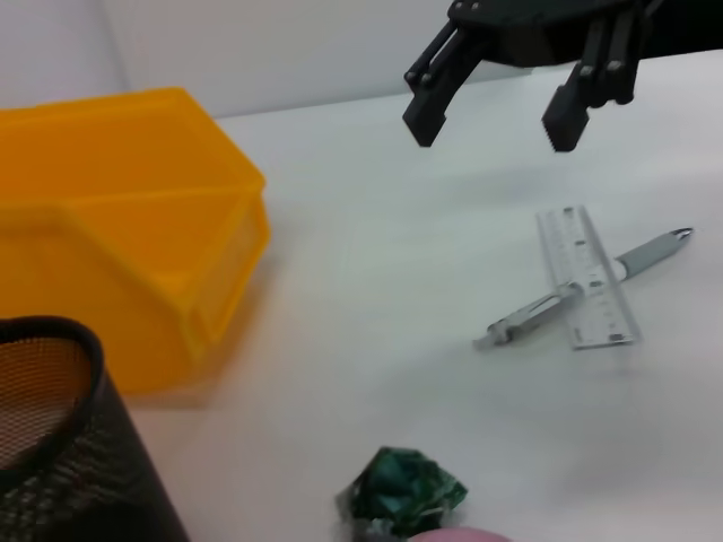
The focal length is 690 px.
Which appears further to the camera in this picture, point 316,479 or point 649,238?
point 649,238

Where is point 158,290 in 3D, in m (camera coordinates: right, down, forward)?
(-0.086, 0.007, 0.303)

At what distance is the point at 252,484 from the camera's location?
29.5 centimetres

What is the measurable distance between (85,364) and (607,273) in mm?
254

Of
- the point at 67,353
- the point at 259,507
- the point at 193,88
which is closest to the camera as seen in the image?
the point at 67,353

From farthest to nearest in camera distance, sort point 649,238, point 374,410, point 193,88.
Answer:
point 193,88 > point 649,238 > point 374,410

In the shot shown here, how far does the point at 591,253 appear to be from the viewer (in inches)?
14.91

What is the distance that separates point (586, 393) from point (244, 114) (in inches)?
20.63

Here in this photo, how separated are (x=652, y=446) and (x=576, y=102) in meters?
0.139

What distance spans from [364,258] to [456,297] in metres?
0.078

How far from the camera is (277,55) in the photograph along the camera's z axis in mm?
690

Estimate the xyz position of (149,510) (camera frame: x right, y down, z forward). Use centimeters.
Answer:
(-6.8, 7.9, 23.1)

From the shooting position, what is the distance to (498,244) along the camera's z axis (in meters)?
0.422

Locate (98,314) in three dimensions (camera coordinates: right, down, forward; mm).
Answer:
(-118, 19, 320)

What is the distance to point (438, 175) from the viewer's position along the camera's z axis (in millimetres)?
518

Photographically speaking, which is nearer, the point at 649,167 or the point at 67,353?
the point at 67,353

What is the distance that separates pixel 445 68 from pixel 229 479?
205 mm

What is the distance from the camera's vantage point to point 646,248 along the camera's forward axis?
0.373 metres

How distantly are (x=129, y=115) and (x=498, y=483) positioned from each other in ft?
0.939

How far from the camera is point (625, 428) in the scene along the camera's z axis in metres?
0.286

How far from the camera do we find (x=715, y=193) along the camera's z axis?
0.427m

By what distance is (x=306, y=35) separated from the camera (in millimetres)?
676

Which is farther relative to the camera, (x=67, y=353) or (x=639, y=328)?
(x=639, y=328)
